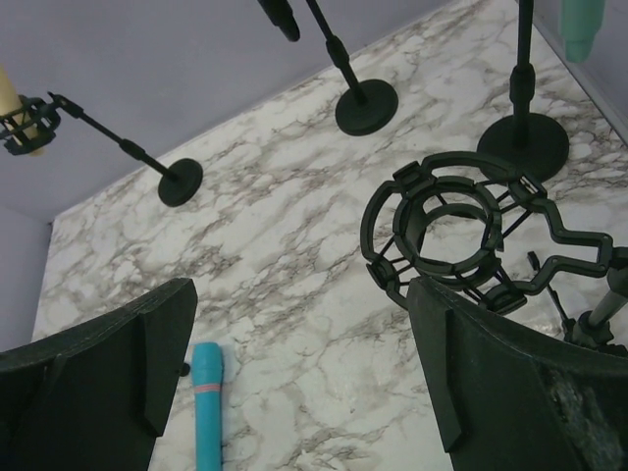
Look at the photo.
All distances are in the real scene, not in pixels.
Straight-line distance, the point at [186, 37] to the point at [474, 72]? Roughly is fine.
19 inches
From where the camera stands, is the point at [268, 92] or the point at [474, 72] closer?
the point at [474, 72]
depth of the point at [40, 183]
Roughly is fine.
35 inches
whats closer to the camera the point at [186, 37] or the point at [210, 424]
the point at [210, 424]
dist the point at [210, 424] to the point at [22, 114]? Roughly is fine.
20 inches
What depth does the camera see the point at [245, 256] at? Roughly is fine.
26 inches
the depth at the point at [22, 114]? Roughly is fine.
21 inches
